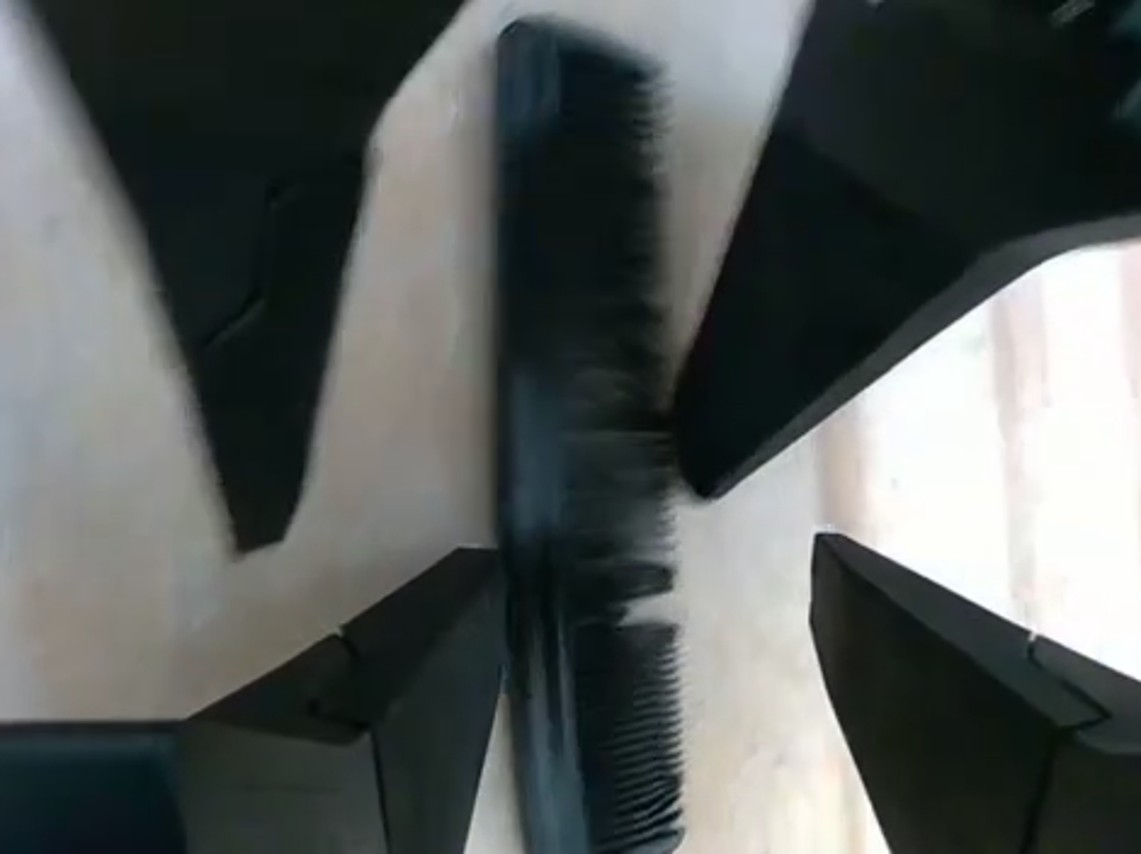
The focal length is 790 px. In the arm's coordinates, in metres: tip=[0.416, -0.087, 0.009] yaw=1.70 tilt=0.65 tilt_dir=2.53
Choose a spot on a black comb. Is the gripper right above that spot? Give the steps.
Black comb: at (576, 467)
Going straight down, the gripper lands at: (632, 560)
Gap right in the image ≈ -0.009 m
Gap up in the image ≈ 0.013 m
Image right, in the arm's axes = (cos(yaw), sin(yaw)) = (cos(1.70), sin(1.70)) = (-0.129, 0.992)
Image up, in the arm's axes = (-sin(yaw), cos(yaw)) = (-0.992, -0.129)
Move = gap right · image right + gap up · image up = -0.009 · (-0.129, 0.992) + 0.013 · (-0.992, -0.129) = (-0.012, -0.011) m
Goal = tip + move = (0.416, -0.087) + (-0.012, -0.011) = (0.404, -0.098) m
Length of the move = √((-0.012)² + (-0.011)²) = 0.016 m
Lined up (within 0.02 m)? 0.016 < 0.02, so yes
